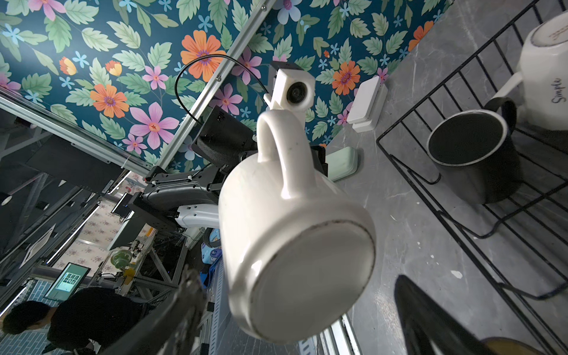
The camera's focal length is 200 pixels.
Query: Seen from the camera, would moving leftward make the gripper's sideways miss of the black mug located at <470, 148> worse?
Result: yes
Query: Sliding a ruler held flat across the picture from its top edge downward, which of the black mug located at <470, 148> or the white mug located at <298, 238> does the ruler reach first?
Result: the black mug
Query: To move the view from the white mug located at <298, 238> over to the black mug located at <470, 148>, should the camera pan left or right?
Result: right
Query: For the white mug located at <298, 238> and the black mug located at <470, 148> to be equally far from the camera by moving only the black mug located at <470, 148>, should the black mug located at <470, 148> go toward the camera or away from the camera?
Result: toward the camera
Query: Would a stick that only spans the distance from the camera to the white mug located at <298, 238> be long enough to touch the black mug located at <470, 148> from the camera?
Result: no
